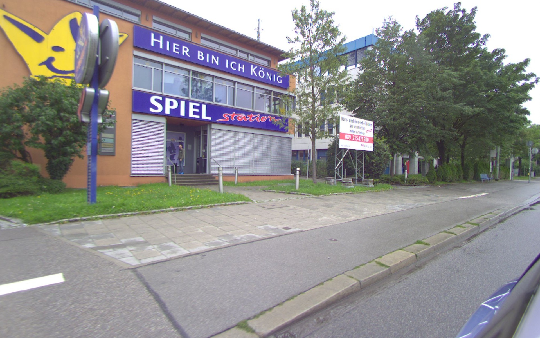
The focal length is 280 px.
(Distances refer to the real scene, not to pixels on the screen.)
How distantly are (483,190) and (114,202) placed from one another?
19003 mm

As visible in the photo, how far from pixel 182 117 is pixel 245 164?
5157 millimetres

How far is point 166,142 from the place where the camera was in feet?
56.9

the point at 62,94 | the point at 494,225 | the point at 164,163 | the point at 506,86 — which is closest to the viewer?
the point at 494,225

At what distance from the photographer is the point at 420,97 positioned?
59.0ft

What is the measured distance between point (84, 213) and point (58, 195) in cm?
387

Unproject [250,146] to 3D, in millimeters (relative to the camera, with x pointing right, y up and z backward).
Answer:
(-1087, 1267, -18950)

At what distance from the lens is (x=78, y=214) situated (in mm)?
5799

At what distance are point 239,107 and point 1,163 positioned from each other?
12.0 metres

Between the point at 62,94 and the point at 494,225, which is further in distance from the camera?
the point at 62,94

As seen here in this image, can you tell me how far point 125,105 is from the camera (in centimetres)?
1382

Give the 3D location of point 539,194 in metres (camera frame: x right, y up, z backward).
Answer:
(15.54, -1.56, -15.87)

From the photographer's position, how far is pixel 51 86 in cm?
920

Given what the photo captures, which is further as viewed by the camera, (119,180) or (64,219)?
(119,180)

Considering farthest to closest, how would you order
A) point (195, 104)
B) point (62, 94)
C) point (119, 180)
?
point (195, 104) → point (119, 180) → point (62, 94)

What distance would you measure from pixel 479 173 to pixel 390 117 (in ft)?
43.4

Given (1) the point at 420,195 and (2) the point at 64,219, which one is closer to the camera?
(2) the point at 64,219

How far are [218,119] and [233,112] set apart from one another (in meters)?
1.22

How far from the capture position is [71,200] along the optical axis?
726 centimetres

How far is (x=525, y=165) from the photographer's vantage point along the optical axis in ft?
194

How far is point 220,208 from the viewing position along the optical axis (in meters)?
7.33

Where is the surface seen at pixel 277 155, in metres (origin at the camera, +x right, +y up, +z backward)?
(0.81, 0.77, -20.60)

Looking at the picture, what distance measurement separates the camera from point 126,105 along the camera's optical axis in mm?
13881
